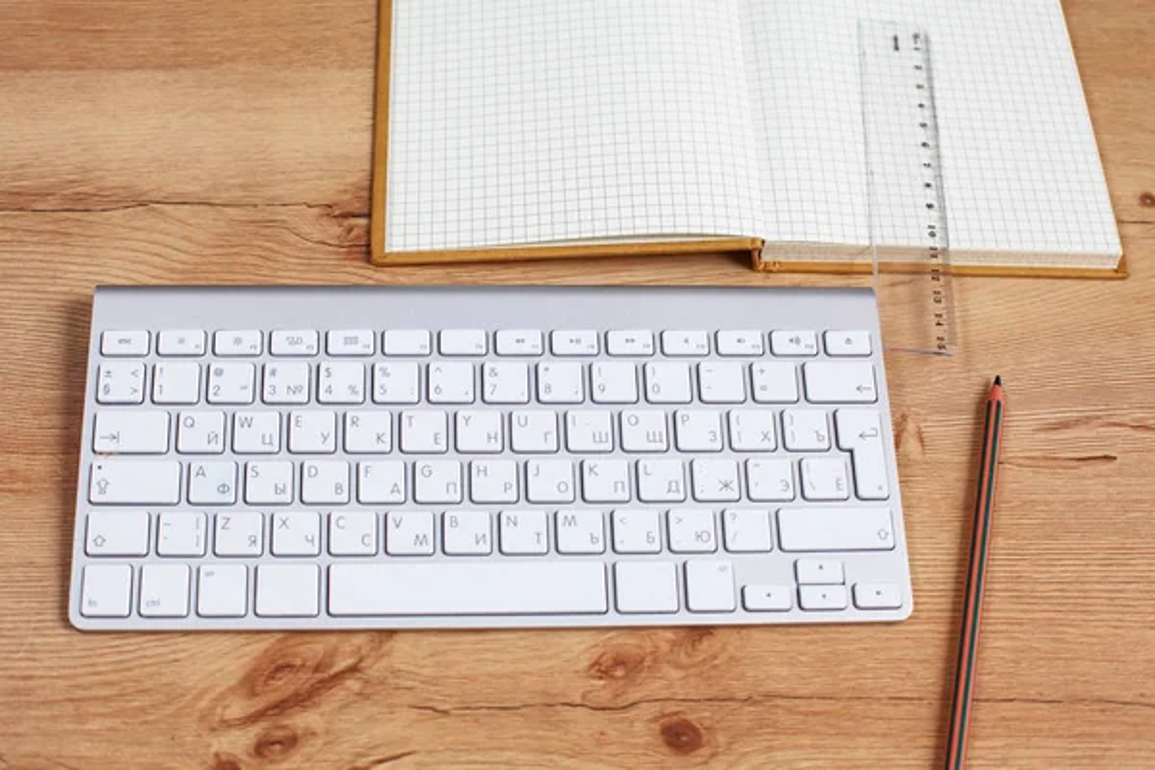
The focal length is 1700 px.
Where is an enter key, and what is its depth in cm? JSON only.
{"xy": [865, 451], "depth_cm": 59.4}
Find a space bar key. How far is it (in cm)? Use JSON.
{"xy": [466, 590], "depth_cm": 57.1}
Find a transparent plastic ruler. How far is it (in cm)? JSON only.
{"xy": [905, 187], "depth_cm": 64.4}
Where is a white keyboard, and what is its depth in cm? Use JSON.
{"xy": [486, 461], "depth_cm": 58.6}
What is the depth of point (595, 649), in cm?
57.8
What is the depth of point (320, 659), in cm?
57.3
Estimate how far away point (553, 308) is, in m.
0.61
